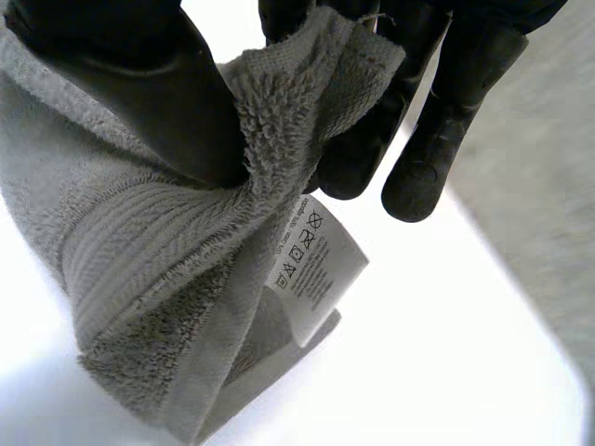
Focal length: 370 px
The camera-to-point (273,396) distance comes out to 25.4 cm.
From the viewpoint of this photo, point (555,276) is 58.6 cm away.
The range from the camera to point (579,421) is 46.8 cm.
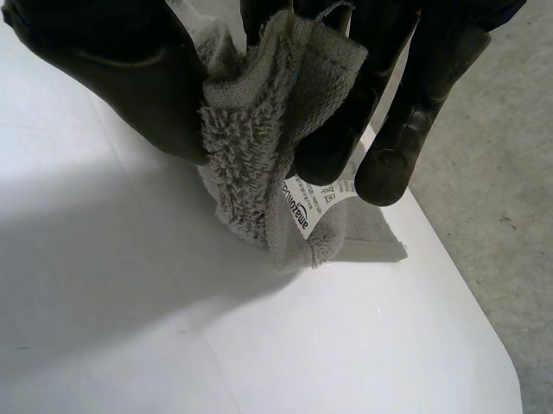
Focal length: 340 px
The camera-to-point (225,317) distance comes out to 18.7 cm.
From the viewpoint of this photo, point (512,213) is 54.5 cm away.
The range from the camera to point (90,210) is 16.3 cm.
